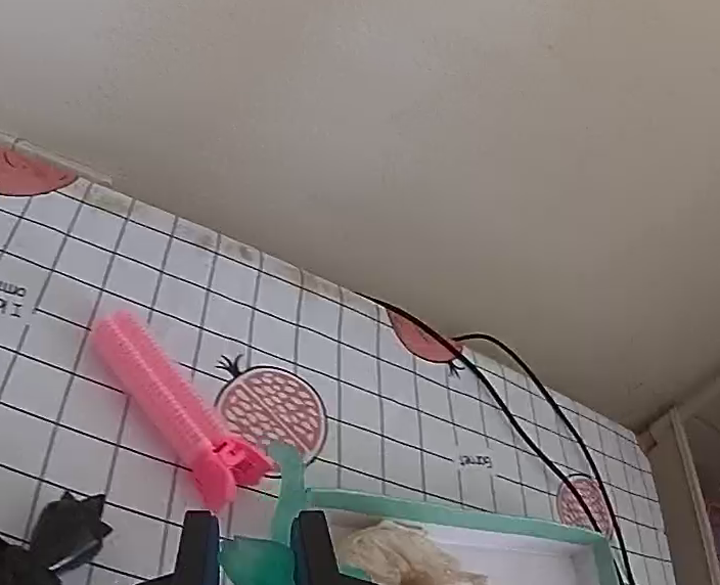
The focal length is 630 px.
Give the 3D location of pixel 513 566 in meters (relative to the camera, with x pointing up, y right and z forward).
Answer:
(-0.159, 0.098, 0.344)

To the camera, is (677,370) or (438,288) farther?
(677,370)

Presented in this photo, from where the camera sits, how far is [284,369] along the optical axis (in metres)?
0.350

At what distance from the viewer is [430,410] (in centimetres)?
39.8

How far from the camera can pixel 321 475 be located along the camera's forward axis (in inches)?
12.40

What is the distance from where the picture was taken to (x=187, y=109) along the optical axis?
41.6 centimetres

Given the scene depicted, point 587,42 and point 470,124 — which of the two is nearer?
point 587,42

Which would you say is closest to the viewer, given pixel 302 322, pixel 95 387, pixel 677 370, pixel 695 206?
pixel 95 387

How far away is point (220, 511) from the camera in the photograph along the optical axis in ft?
0.848

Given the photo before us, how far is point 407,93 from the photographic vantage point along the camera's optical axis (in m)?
0.417

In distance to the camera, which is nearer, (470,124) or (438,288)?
(470,124)

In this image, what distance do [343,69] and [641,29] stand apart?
0.211 metres

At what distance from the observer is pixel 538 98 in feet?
1.372

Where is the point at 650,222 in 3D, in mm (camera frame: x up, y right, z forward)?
(63, 245, 484)

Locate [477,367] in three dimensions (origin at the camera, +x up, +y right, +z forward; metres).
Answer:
(-0.053, 0.087, 0.455)

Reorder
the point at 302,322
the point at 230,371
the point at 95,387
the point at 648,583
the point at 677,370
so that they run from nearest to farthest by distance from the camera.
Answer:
the point at 95,387 → the point at 230,371 → the point at 302,322 → the point at 648,583 → the point at 677,370

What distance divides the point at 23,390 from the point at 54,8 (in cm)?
26.5

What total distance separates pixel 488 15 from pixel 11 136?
35.1 cm

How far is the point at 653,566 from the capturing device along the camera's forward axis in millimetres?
436

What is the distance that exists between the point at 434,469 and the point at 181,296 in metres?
0.180

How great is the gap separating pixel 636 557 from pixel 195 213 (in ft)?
1.441

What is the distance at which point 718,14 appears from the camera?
362 mm

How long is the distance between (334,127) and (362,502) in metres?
0.261
